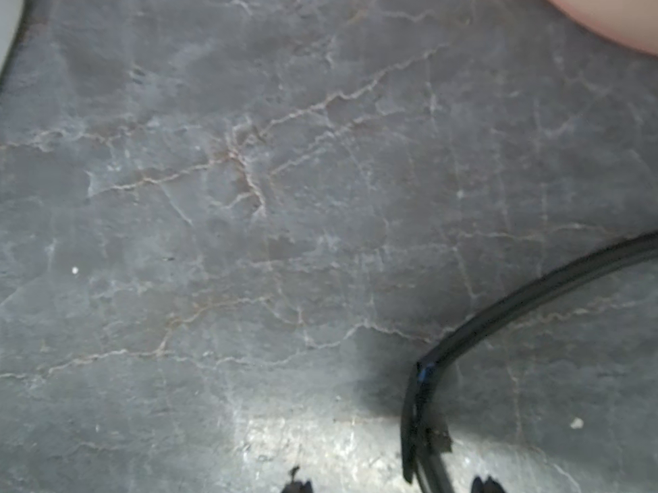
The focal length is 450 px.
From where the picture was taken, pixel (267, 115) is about 11.4 cm away.
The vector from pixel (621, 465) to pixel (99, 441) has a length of 14.2 cm.
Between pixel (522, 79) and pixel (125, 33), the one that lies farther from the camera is pixel (125, 33).
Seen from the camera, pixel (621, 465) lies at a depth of 9.8 cm.
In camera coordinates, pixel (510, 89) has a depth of 9.5 cm.
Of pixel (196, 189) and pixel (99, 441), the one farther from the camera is pixel (99, 441).
